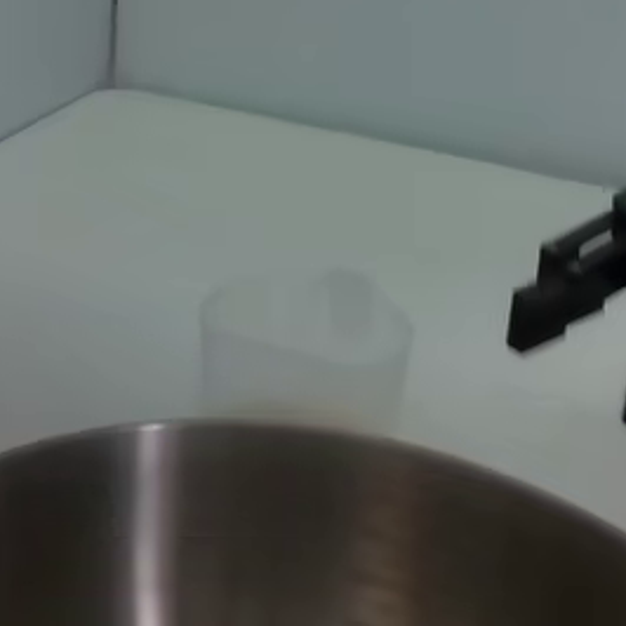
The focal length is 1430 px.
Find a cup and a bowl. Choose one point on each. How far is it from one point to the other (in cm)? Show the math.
Cup: at (304, 344), depth ≈ 62.5 cm
Bowl: at (260, 561), depth ≈ 38.4 cm
Gap across the image ≈ 4.2 cm
Depth gap = 62.5 − 38.4 = 24.1 cm
Total distance = √(gap across the image² + depth gap²) = √(4.2² + 24.1²) = 24.5 cm
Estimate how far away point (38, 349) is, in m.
0.60
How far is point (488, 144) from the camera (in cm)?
89.0
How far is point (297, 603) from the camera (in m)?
0.38
